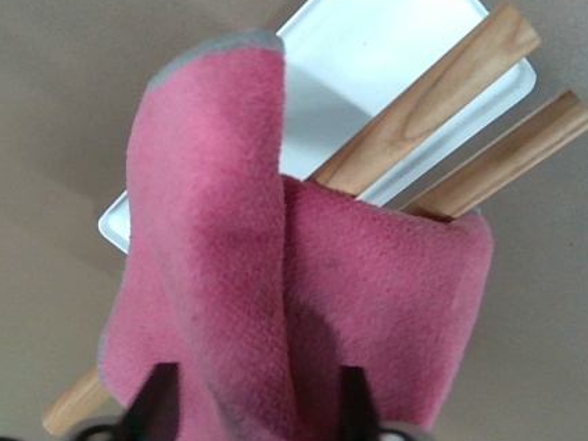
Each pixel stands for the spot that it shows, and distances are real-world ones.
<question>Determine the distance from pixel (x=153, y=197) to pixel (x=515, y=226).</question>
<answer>About 230 mm.</answer>
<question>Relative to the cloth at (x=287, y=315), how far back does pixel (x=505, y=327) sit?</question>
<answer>About 192 mm.</answer>
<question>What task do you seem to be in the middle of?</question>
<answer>Handling or folding a cloth</answer>
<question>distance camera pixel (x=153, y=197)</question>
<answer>About 149 mm.</answer>
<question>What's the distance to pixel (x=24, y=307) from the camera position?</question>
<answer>About 377 mm.</answer>
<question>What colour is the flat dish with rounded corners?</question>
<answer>White</answer>
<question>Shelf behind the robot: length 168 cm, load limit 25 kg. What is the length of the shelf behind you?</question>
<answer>168 cm</answer>
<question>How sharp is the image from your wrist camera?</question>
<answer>It is rather soft overall, and your gripper at the bottom edge is blurry.</answer>
